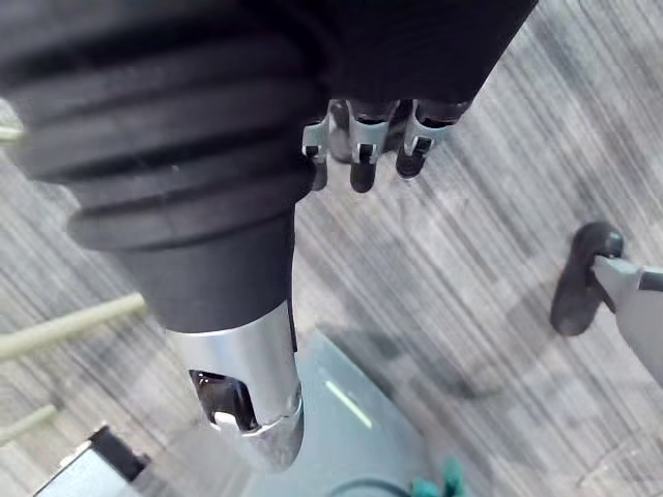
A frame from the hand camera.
distance from camera to the spot at column 528, row 344?
(A) 55 centimeters (B) 94 centimeters
(A)
How far is the spot at column 376, row 185 located from the spot at column 528, row 344?
(A) 130 centimeters (B) 38 centimeters (C) 241 centimeters (D) 71 centimeters
(B)
How far into the scene is the spot at column 522, row 401, counting from the camera?
(A) 143 centimeters (B) 35 centimeters (C) 90 centimeters (D) 56 centimeters
(D)
is the spot at column 376, row 185 further away than 40 centimeters from cam
(A) No (B) Yes
(B)
What's the as-the-crow-flies distance from the spot at column 52, row 479 to the spot at column 459, row 251?
(A) 83 centimeters (B) 118 centimeters (C) 41 centimeters (D) 58 centimeters
(A)
Guess how far the spot at column 52, row 479 is from the lens.
(A) 56 centimeters (B) 117 centimeters
(A)
Checking: how far is the spot at column 379, row 199 from my camera right now?
(A) 52 centimeters (B) 106 centimeters
(A)
